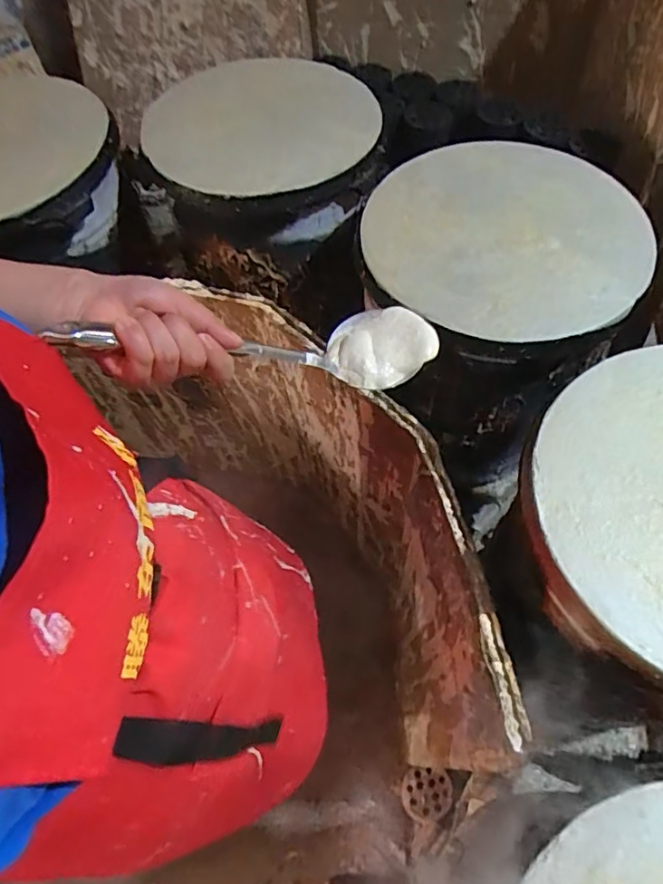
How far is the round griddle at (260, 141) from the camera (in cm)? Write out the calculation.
Edge pixels: (139, 139), (380, 139)
Physical span ≈ 39.5 cm
Span in the image = 380 − 139 = 241 px
Focal length ≈ 570 px
Distance from the camera = focal length × physical span / span in the image = 570 × 39.5 / 241 = 93.4 cm
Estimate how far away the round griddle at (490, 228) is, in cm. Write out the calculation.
Edge pixels: (359, 241), (656, 241)
Physical span ≈ 39.6 cm
Span in the image = 656 − 359 = 297 px
Distance from the camera = focal length × physical span / span in the image = 570 × 39.6 / 297 = 76.0 cm
